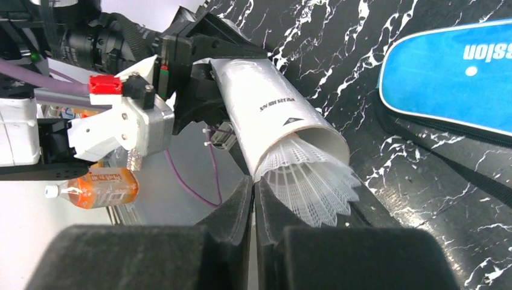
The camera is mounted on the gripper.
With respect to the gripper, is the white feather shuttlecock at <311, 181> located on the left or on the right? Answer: right
